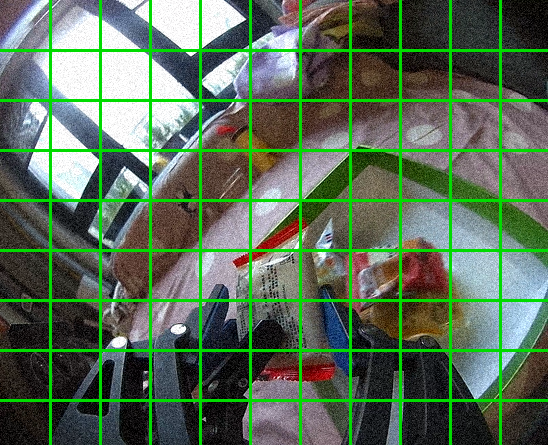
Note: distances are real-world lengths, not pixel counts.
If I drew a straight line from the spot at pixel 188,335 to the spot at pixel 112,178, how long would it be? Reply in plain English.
The direct distance between the spot at pixel 188,335 and the spot at pixel 112,178 works out to 137.1 centimetres.

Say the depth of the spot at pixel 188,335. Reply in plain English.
The spot at pixel 188,335 appears at a camera distance of 7.3 centimetres.

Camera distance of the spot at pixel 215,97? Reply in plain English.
The spot at pixel 215,97 is at a depth of 100.1 centimetres.

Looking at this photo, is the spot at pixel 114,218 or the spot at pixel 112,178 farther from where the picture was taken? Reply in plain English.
Of the spot at pixel 114,218 and the spot at pixel 112,178, the more remote from the camera is the spot at pixel 114,218.

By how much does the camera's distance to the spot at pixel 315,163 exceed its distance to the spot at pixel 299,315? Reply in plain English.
The extra depth of the spot at pixel 315,163 over the spot at pixel 299,315 is 29.6 centimetres.

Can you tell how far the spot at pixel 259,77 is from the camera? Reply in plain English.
Along the camera's viewing axis, the spot at pixel 259,77 is 46.1 centimetres out.

